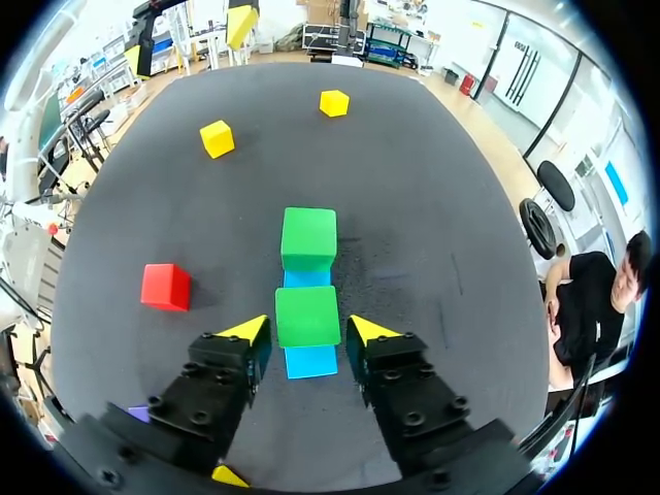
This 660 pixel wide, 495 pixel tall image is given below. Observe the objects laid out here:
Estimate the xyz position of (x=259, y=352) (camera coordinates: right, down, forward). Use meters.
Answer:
(-0.025, 0.050, 0.085)

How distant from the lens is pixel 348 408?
0.402 ft

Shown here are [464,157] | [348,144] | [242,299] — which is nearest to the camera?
[242,299]

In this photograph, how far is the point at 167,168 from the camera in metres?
0.214

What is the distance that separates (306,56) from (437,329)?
143.35 inches

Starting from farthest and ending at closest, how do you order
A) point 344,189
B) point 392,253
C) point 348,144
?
point 348,144, point 344,189, point 392,253

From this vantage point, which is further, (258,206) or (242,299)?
(258,206)

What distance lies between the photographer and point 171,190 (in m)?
0.199

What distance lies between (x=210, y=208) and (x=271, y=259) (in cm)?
8.2

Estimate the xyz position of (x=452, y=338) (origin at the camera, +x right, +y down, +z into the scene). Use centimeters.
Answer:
(11.8, 8.6, 15.0)

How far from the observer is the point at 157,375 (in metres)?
0.116

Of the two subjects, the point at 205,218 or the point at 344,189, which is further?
the point at 344,189

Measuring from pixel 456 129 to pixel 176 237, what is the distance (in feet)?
1.562

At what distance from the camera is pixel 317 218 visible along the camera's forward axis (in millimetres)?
125

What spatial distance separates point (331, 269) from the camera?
0.569ft

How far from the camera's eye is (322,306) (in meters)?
0.100

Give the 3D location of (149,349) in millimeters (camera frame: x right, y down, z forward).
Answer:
(-141, 91, 125)

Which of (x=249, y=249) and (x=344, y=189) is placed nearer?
(x=249, y=249)

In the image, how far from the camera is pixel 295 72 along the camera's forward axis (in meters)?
0.364

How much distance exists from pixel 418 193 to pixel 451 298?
4.69 inches

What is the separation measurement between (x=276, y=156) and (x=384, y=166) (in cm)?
12.3

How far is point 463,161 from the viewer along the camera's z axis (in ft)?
0.877

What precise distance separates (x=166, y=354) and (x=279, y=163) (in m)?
0.216
